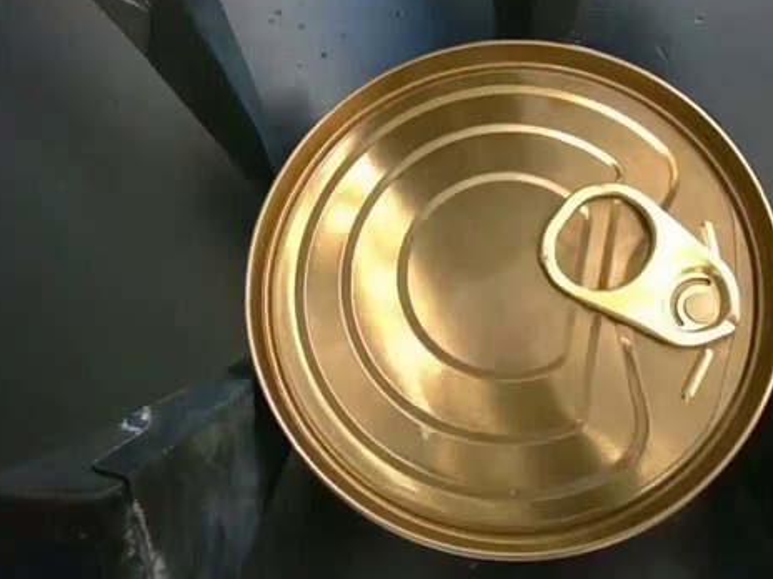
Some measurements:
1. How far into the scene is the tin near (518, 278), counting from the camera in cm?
8.4 centimeters
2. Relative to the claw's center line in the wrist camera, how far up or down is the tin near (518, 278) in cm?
up by 2.6 centimeters
